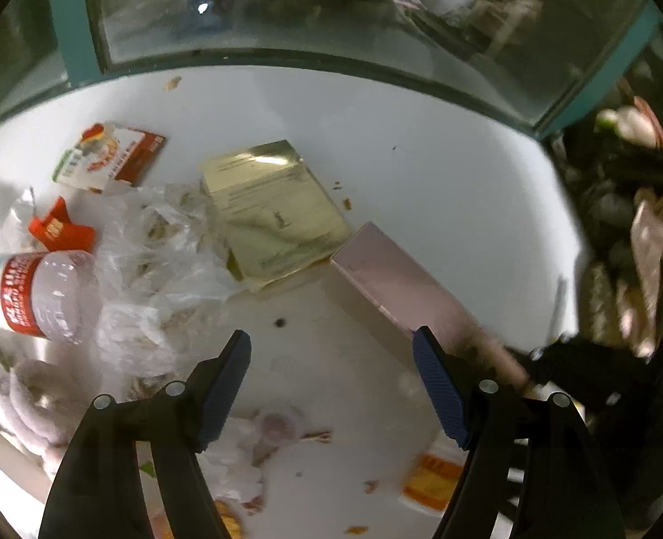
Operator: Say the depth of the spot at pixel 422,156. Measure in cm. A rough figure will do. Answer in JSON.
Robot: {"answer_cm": 28}
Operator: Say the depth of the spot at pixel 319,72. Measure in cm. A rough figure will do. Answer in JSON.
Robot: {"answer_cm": 30}
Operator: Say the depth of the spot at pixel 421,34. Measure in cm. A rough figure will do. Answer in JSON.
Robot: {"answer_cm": 26}
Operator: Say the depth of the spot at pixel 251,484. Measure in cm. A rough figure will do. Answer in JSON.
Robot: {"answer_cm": 14}
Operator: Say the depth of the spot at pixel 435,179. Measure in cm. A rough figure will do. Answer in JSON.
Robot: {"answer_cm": 27}
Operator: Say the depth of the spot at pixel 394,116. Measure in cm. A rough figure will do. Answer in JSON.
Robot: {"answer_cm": 30}
